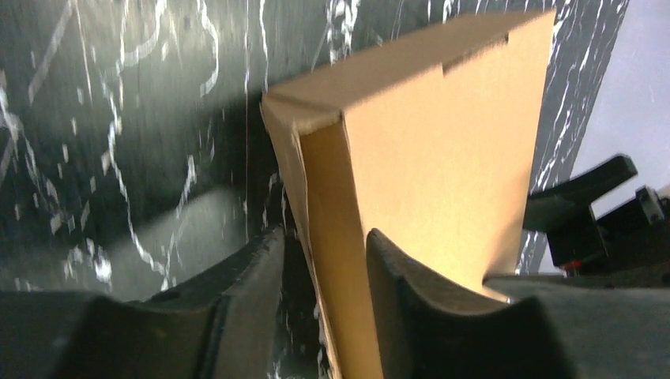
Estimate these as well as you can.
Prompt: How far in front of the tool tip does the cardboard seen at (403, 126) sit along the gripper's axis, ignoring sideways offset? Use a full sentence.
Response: The cardboard seen at (403, 126) lies ahead of the gripper tips, along the gripper axis, by 4cm.

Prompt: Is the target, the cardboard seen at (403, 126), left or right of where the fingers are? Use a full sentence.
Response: To line up with the cardboard seen at (403, 126), the gripper must shift right.

